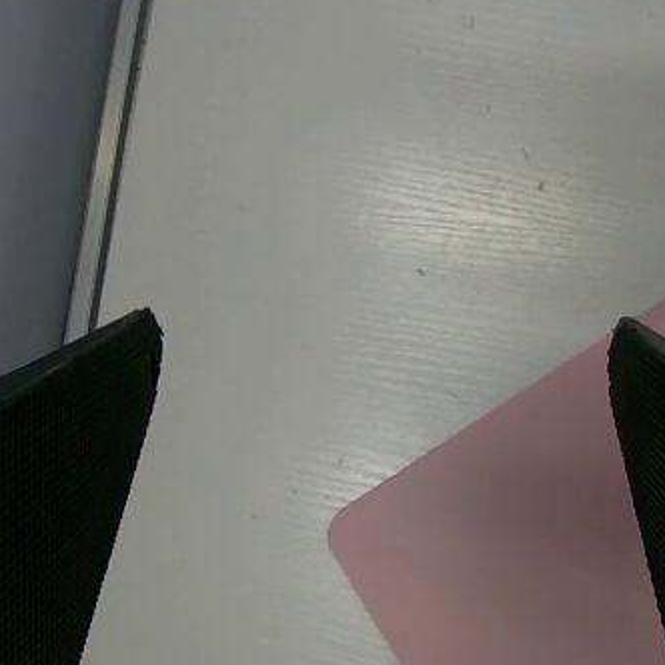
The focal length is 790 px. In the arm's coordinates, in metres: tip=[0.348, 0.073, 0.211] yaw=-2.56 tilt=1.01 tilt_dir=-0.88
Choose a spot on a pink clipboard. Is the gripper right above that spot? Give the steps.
Pink clipboard: pixel (495, 559)
Going straight down, the gripper lands at: (471, 329)
Gap right in the picture ≈ 0.011 m
Gap up in the picture ≈ -0.098 m
Picture right, in the arm's axes = (cos(yaw), sin(yaw)) = (cos(-2.56), sin(-2.56)) = (-0.836, -0.549)
Picture up, in the arm's axes = (-sin(yaw), cos(yaw)) = (0.549, -0.836)
Move = gap right × picture right + gap up × picture up = 0.011 × (-0.836, -0.549) + (-0.098) × (0.549, -0.836) = (-0.063, 0.076) m
Goal = tip + move = (0.348, 0.073) + (-0.063, 0.076) = (0.285, 0.149) m
Length of the move = √((-0.063)² + 0.076²) = 0.099 m
Lined up (within 0.02 m)? 0.099 ≥ 0.02, so no
